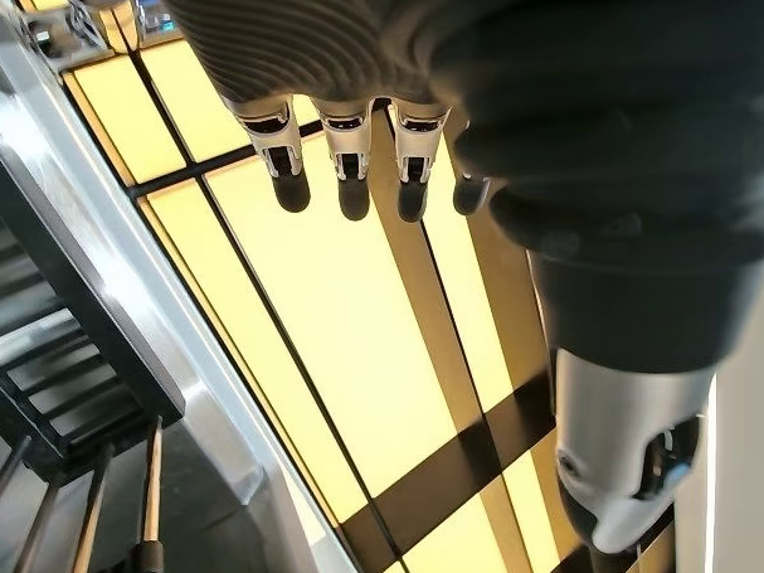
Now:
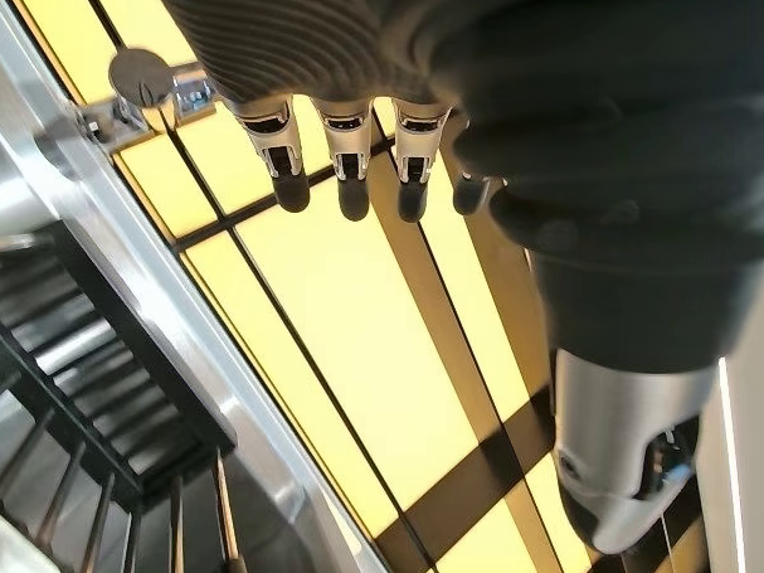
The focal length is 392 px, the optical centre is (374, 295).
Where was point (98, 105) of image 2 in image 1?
[49, 12]
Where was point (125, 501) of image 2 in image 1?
[41, 467]
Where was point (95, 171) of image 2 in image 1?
[36, 89]
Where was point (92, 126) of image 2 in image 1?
[40, 36]
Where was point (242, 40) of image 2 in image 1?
on the gripper
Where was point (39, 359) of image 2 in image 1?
out of view
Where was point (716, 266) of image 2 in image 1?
on the gripper
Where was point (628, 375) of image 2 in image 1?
on the gripper
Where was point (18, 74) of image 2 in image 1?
out of view
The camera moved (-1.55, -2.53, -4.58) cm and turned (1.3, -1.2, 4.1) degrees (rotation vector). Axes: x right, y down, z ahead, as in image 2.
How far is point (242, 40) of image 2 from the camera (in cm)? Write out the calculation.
In image 1: it moves with the camera, so can't triangulate
Depth by eye ~ 7.2 cm
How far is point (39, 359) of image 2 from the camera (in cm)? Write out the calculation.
In image 1: out of view, so can't triangulate
Depth by eye ~ 32.0 cm
